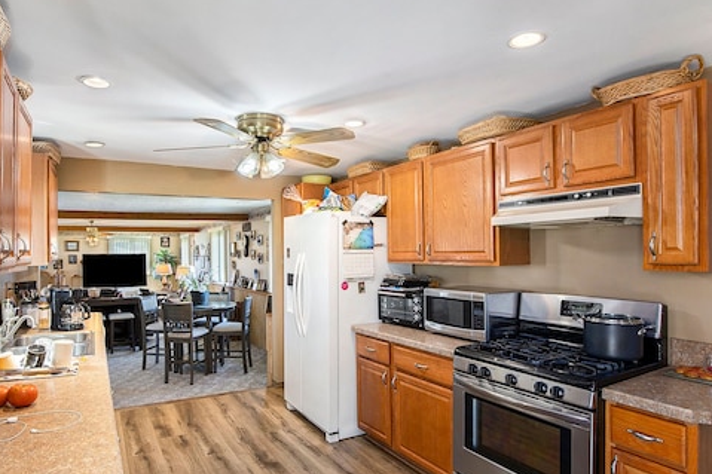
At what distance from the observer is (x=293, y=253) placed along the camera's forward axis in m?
4.03

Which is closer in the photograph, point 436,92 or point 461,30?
point 461,30

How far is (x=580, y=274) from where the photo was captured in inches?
111

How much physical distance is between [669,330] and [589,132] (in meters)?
1.05

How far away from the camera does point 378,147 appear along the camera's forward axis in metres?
3.74

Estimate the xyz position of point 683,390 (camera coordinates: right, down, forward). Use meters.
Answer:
(1.33, 0.63, 2.00)

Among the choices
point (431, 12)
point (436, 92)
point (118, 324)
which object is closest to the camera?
point (431, 12)

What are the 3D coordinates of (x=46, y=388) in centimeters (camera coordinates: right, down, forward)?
(-137, 67, 194)

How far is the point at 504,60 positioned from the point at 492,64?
0.19 ft

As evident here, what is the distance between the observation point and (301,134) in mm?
2554

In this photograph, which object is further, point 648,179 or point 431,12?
point 648,179

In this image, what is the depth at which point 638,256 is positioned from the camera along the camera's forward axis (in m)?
2.54

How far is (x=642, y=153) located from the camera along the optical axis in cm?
226

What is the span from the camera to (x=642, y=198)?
2237mm

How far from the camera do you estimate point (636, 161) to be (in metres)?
2.27

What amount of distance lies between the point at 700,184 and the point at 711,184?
0.20 feet

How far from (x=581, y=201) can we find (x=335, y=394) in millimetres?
2195

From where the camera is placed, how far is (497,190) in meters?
2.95

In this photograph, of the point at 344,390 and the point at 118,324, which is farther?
the point at 118,324

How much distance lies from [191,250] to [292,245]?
29.3ft

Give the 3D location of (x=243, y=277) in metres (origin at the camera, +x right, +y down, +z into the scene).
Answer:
(-1.92, 0.68, 7.71)

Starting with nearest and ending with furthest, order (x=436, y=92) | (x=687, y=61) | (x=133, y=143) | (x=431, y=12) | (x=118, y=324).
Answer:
(x=431, y=12)
(x=687, y=61)
(x=436, y=92)
(x=133, y=143)
(x=118, y=324)

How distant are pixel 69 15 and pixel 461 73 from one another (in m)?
1.64
